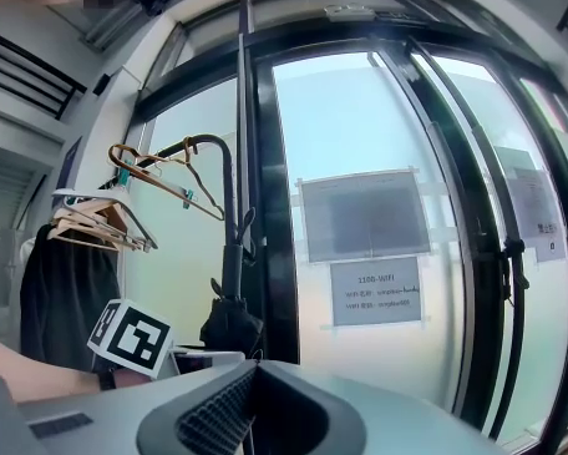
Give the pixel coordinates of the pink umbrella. pink umbrella not visible
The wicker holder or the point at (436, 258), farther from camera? no wicker holder in this image
Identify the one closer to the camera: the point at (178, 362) or the point at (270, 187). the point at (178, 362)
Point to the umbrella. (231, 313)
